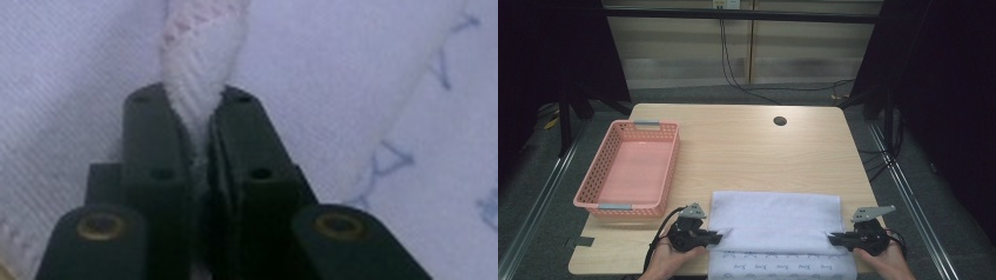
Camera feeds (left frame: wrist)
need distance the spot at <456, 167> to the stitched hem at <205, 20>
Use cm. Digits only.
9.5

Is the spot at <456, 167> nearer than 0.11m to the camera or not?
no

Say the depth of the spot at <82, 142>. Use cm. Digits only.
10.6

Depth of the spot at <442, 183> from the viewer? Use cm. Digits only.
17.0

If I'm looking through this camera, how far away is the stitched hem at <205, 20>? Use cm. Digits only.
11.2

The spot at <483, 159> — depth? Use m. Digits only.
0.183

